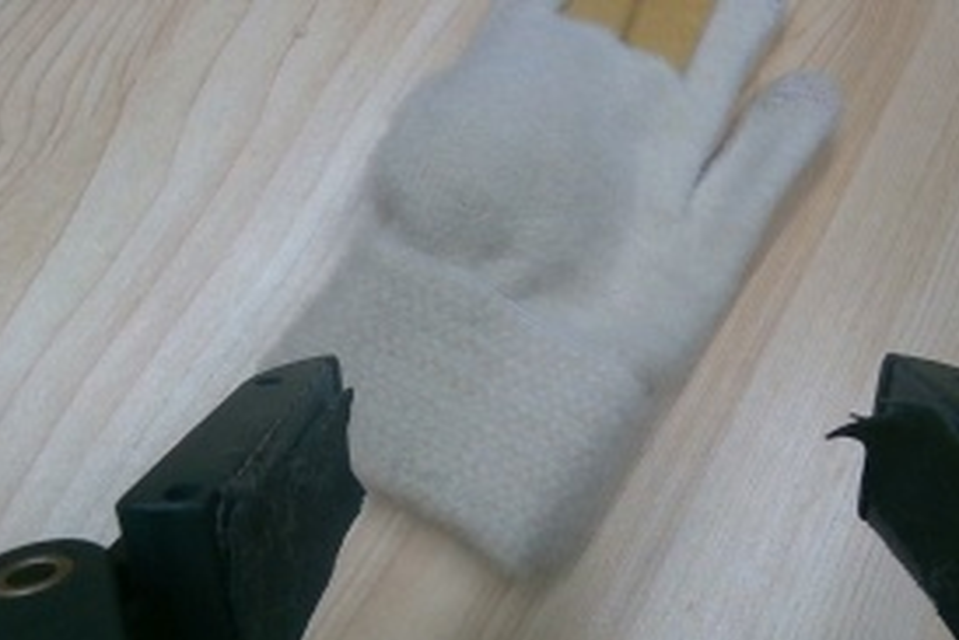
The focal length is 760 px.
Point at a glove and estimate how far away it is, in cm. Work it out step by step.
Pixel: (516, 309)
Opposite edges: (387, 137), (712, 329)
Size in the image = √((712 − 387)² + (329 − 137)²) = 377 px
True size ≈ 8.8 cm
Depth = focal length × true size / size in the image = 760 × 8.8 / 377 = 17.7 cm
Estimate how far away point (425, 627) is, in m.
0.16
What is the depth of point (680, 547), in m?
0.17
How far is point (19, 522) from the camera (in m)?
0.15
